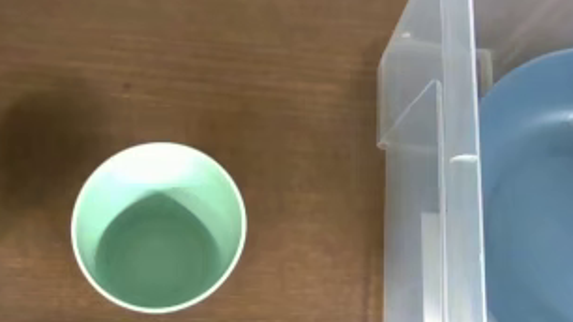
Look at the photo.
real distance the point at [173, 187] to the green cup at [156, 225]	1.4 in.
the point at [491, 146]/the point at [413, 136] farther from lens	The point at [491, 146].
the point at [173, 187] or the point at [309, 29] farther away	The point at [309, 29].
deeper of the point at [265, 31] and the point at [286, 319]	The point at [265, 31].
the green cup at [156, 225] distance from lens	13.4 in.
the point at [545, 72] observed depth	15.0 in.
